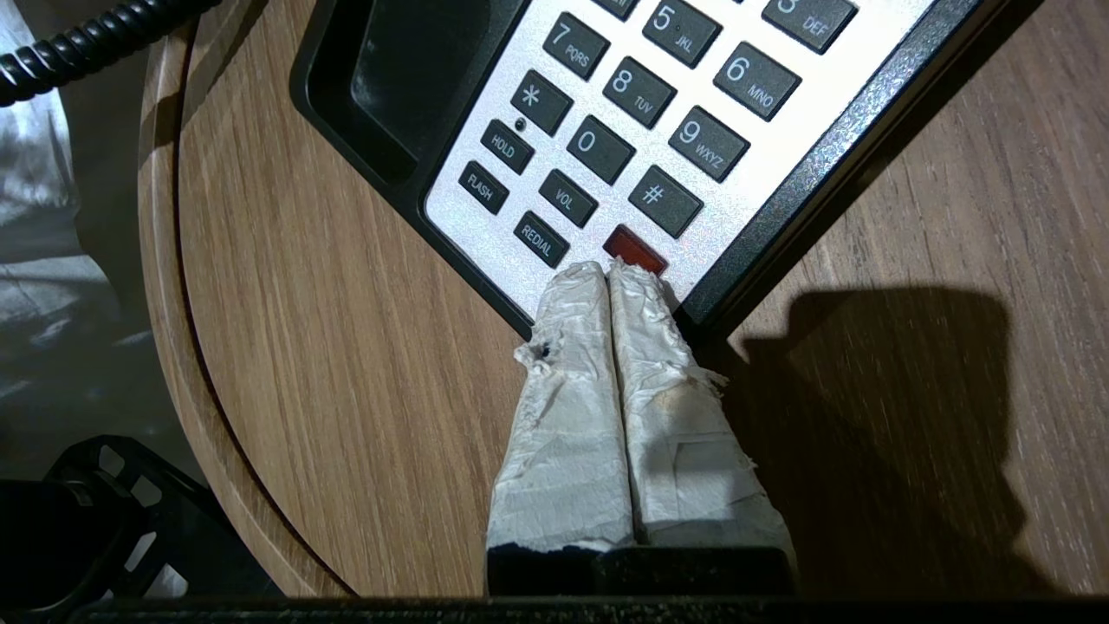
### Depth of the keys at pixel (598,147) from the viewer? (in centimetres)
13.8 cm

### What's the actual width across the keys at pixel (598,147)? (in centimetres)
1.0 cm

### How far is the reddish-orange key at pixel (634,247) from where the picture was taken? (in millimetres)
136 mm

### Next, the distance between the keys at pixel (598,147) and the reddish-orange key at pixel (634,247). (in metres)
0.026 m

